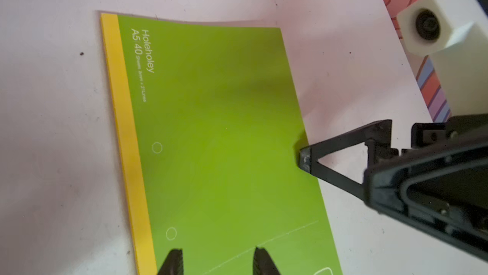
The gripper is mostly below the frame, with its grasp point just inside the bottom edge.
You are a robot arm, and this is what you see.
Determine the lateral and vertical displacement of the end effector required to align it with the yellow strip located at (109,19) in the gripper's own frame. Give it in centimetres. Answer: left: 6.7, then up: 6.8
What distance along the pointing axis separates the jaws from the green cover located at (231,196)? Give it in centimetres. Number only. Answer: 7.5
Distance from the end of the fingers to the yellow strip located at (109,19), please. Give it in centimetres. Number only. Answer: 14.3
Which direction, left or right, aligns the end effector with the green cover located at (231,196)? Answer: right
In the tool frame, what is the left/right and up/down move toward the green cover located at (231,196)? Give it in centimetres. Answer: right: 1.1, then down: 3.8
